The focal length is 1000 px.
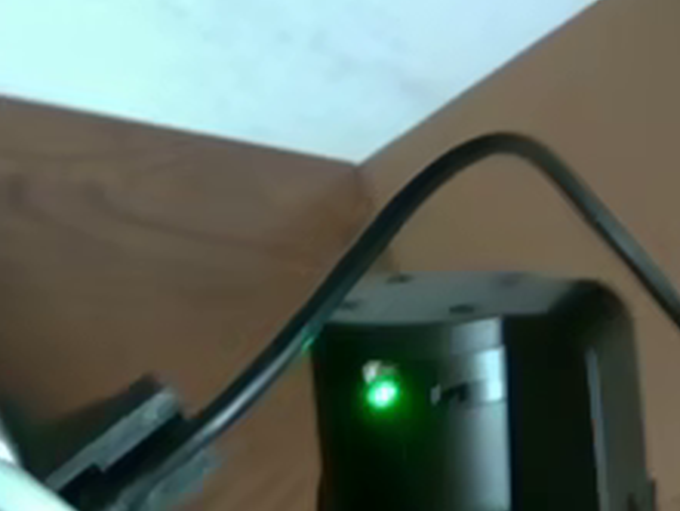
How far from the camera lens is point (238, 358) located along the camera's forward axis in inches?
30.13

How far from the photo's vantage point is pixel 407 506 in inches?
8.40

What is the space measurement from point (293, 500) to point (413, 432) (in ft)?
1.801

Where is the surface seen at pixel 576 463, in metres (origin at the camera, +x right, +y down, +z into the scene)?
(0.047, 0.042, 0.207)

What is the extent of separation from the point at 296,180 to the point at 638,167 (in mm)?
300

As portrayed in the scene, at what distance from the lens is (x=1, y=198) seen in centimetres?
64.7

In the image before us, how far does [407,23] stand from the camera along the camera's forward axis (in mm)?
828

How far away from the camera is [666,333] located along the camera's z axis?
2.844 ft

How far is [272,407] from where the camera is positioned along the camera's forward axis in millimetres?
767

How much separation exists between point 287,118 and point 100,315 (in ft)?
1.013

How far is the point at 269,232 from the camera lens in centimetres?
87.6

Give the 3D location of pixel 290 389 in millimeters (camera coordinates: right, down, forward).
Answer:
(-42, 107, 797)

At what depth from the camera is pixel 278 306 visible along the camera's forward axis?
32.99 inches

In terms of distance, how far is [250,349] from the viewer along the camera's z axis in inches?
30.71

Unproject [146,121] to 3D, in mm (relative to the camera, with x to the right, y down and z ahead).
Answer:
(-161, -110, 811)

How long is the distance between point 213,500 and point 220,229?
24.0cm
